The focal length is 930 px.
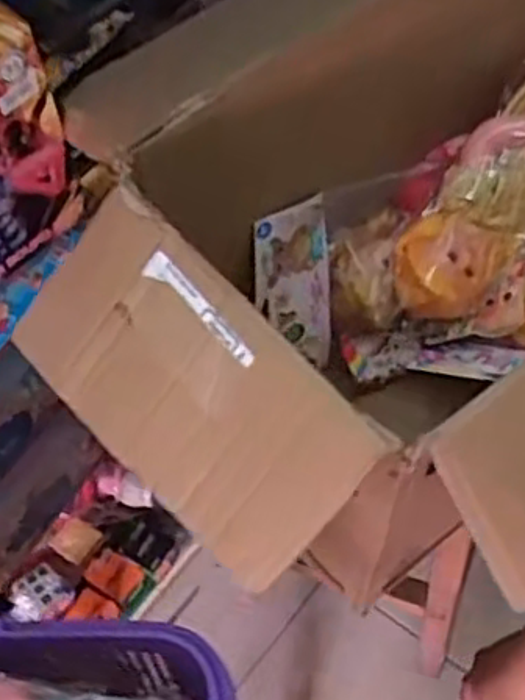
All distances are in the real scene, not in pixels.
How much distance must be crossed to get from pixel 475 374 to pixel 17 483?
0.447m

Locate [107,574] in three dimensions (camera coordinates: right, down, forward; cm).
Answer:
(-22.8, 33.0, 133.4)

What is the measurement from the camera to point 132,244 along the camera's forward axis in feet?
2.009

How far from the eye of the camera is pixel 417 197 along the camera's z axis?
35.02 inches

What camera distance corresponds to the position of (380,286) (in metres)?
0.860

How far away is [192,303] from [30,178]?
22.7cm

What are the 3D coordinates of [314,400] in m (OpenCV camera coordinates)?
(0.030, 0.030, 0.537)

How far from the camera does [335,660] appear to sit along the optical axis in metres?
1.429

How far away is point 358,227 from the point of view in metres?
0.894

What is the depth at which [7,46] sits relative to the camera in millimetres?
642

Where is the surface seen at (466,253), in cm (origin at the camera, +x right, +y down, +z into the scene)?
(18.3, -8.4, 84.4)

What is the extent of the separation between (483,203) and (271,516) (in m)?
0.415

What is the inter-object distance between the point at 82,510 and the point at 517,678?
0.778 meters

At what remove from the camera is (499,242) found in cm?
85.7

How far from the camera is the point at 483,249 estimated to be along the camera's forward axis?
2.821 ft

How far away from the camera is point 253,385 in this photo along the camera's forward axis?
0.558 m
